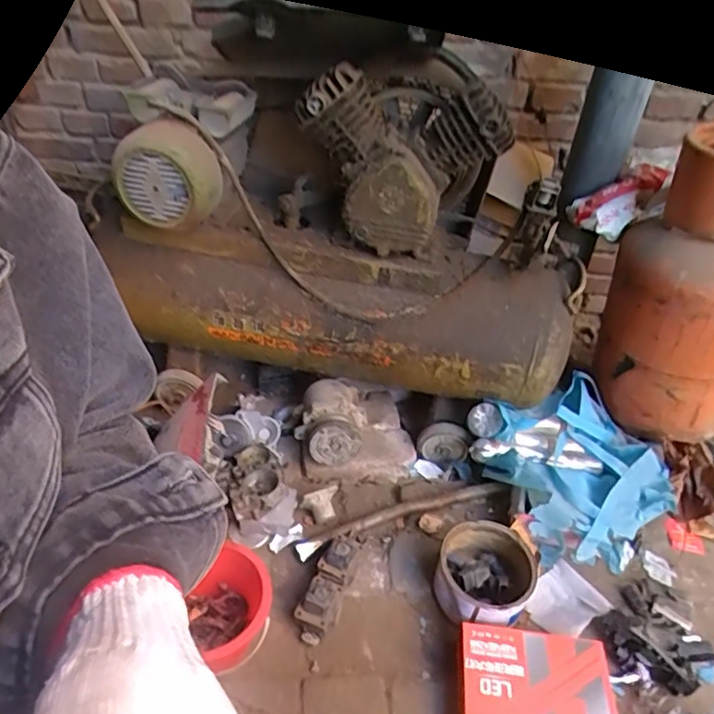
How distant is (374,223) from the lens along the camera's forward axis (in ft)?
3.06

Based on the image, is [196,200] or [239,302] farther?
[239,302]

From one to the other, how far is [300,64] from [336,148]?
0.13 metres

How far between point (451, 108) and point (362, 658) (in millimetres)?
828

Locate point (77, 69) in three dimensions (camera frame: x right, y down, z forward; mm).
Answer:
(-607, -625, 1256)

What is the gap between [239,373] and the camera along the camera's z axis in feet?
4.26

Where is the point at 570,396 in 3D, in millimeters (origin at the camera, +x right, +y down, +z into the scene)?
(451, 83, 1219)

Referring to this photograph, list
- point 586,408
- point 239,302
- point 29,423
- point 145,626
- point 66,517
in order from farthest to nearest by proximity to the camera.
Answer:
point 586,408
point 239,302
point 66,517
point 29,423
point 145,626

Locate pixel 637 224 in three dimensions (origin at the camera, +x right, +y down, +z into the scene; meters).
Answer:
(0.545, -0.257, 1.121)

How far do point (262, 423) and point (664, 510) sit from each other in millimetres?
771

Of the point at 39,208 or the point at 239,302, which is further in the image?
the point at 239,302

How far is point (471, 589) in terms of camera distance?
36.42 inches

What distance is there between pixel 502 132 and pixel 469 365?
42.2cm

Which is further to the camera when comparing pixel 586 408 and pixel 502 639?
pixel 586 408

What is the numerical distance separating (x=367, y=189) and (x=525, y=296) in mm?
325

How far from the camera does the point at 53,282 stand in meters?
0.29

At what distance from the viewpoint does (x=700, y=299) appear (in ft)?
3.33

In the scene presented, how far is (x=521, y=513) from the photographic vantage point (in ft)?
3.35

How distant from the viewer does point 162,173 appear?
0.87 metres

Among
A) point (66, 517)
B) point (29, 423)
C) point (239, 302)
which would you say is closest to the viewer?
point (29, 423)

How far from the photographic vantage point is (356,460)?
3.653 feet

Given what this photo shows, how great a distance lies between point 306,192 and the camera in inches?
39.78

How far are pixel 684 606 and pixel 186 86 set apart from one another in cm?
119.0
